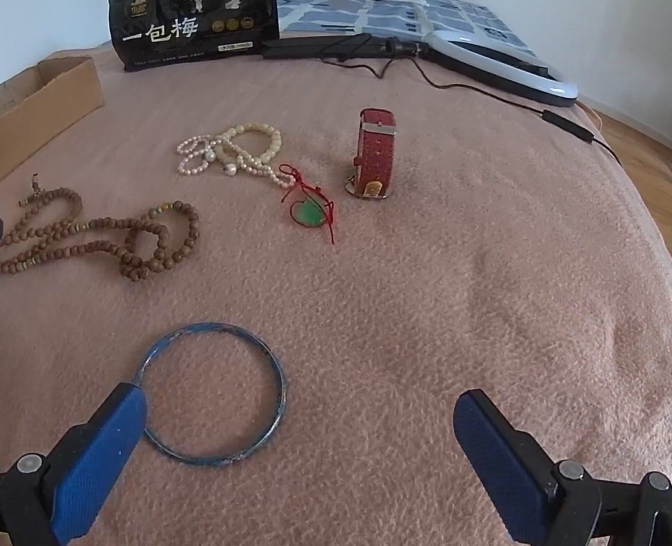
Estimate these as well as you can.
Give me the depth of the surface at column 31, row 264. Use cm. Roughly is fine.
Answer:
19
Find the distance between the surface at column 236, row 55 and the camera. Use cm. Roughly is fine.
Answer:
43
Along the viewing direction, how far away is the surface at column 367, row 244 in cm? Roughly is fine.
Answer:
21
